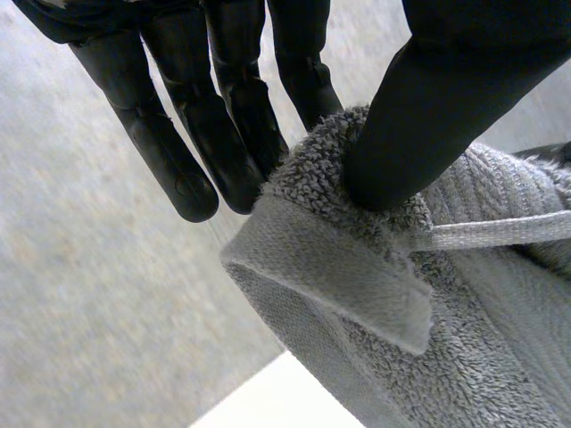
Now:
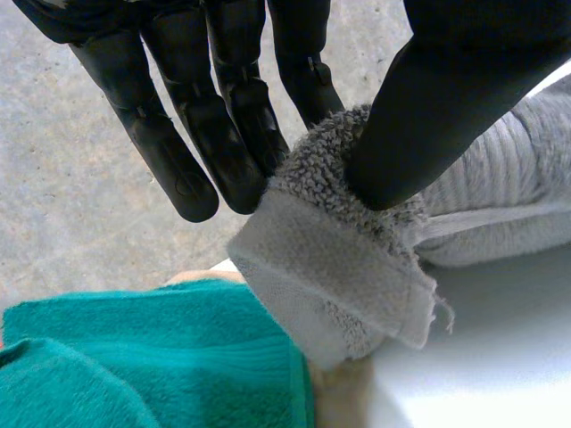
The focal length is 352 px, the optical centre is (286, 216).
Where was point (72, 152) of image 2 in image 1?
[60, 360]
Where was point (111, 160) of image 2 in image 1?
[92, 362]
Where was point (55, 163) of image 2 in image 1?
[45, 372]
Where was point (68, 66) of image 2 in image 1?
[61, 296]
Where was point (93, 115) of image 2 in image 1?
[78, 329]
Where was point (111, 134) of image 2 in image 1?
[92, 341]
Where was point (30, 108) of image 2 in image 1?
[28, 332]
